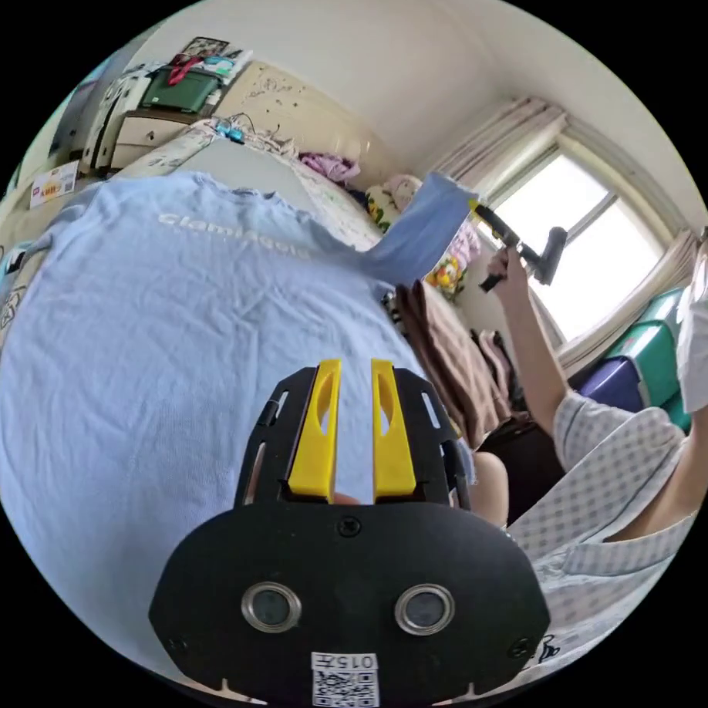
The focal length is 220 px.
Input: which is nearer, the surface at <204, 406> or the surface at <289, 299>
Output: the surface at <204, 406>
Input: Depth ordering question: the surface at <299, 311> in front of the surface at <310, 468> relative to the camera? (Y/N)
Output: N
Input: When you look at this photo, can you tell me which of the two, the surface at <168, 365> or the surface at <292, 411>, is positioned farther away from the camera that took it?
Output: the surface at <168, 365>
